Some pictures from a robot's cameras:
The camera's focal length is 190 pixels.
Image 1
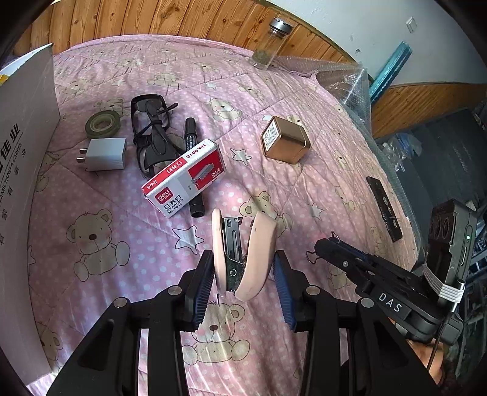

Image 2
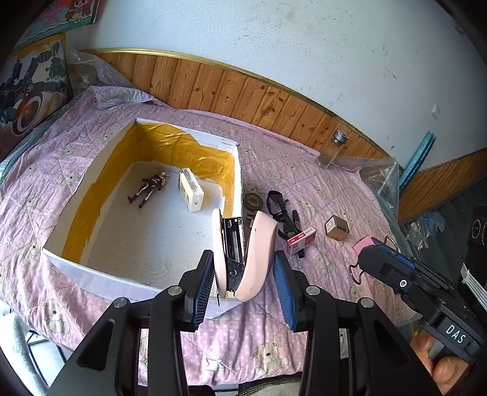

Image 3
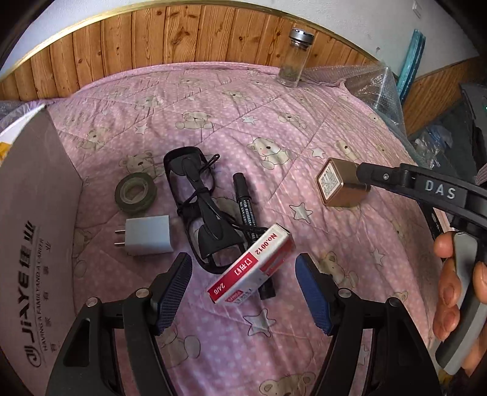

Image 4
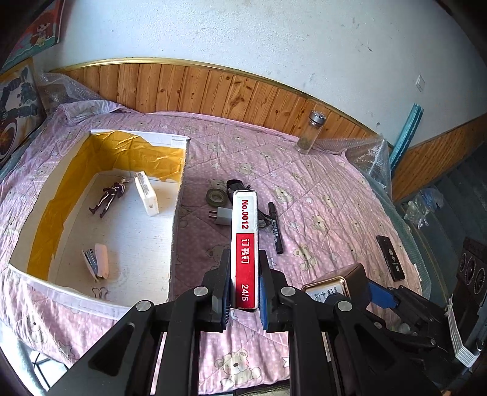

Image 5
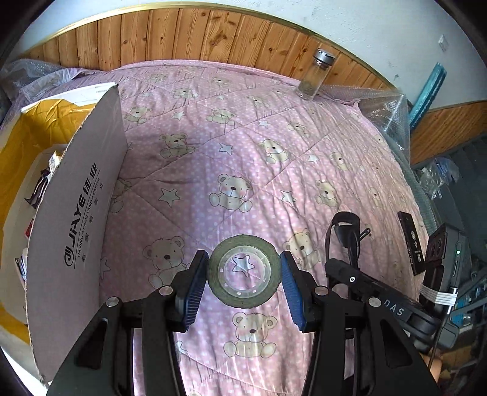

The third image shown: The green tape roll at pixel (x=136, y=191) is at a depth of 0.177 metres.
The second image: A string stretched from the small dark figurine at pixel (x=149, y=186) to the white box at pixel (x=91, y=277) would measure 0.252 metres.
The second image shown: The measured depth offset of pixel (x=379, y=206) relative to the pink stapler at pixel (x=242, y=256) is 0.664 metres.
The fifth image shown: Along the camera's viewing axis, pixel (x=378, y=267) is 0.264 metres out.
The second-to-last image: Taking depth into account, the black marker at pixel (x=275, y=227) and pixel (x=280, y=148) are 0.414 metres apart.
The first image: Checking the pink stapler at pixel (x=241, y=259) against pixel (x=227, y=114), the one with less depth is the pink stapler at pixel (x=241, y=259).
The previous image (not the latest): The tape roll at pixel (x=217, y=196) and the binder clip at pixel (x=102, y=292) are 0.303 metres apart.
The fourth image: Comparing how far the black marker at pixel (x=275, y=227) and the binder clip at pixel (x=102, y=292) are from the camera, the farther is the black marker.
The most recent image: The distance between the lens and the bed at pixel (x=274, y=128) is 0.368 metres.
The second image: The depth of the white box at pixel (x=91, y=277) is 0.130 metres.
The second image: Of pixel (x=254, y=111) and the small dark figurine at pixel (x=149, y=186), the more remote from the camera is pixel (x=254, y=111).
